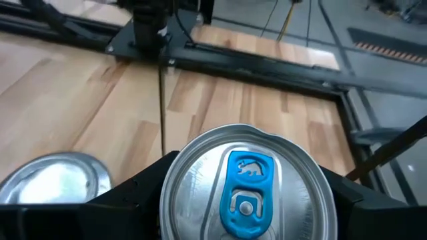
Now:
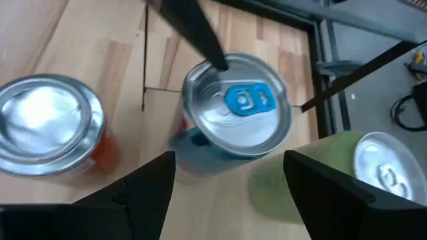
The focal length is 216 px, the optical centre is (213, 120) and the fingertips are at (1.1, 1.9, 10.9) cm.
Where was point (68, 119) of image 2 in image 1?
[72, 197]
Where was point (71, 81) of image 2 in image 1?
[86, 158]
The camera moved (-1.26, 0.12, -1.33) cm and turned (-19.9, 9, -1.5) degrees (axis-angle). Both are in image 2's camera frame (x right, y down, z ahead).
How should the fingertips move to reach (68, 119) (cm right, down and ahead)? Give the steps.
In image 1: (72, 197)
Lens distortion: small
Corrected for the turn = (72, 197) rotated by (19.9, -9, 1.5) degrees = (27, 119)
Disparity in x = 27 - 68 = -41 px
Pixels from centre = 27 - 213 = -186 px
Depth = (focal length · move right - pixels from centre · move ahead) / disparity = (216 · (-1.26) - (-186) · (-1.33)) / (-41) = (-272.16 - 247.38) / (-41) = -519.54 / (-41) = 12.7 cm
Right of the camera = (x - centre x) · depth / focal length = (68 - 213) · 12.7 / 216 = -8.5 cm
Down from the camera = (y - centre y) · depth / focal length = (119 - 120) · 12.7 / 216 = -0.1 cm
Offset = (right, down, depth) - fingertips = (-8.5, -0.1, 12.7) - (1.1, 1.9, 10.9) = (-9.6, -2.0, 1.8) cm
Between the fingers? no
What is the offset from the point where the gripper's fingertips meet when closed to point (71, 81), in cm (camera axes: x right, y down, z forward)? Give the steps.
In image 1: (86, 158)
Lens distortion: small
Corrected for the turn = (86, 158) rotated by (19.9, -9, 1.5) degrees = (35, 78)
Disparity in x = 35 - 71 = -36 px
Pixels from centre = 35 - 213 = -178 px
Depth = (focal length · move right - pixels from centre · move ahead) / disparity = (216 · (-1.26) - (-178) · (-1.33)) / (-36) = (-272.16 - 236.74) / (-36) = -508.9 / (-36) = 14.1 cm
Right of the camera = (x - centre x) · depth / focal length = (71 - 213) · 14.1 / 216 = -9.3 cm
Down from the camera = (y - centre y) · depth / focal length = (81 - 120) · 14.1 / 216 = -2.5 cm
Offset = (right, down, depth) - fingertips = (-9.3, -2.5, 14.1) - (1.1, 1.9, 10.9) = (-10.4, -4.4, 3.2) cm
Between the fingers? no
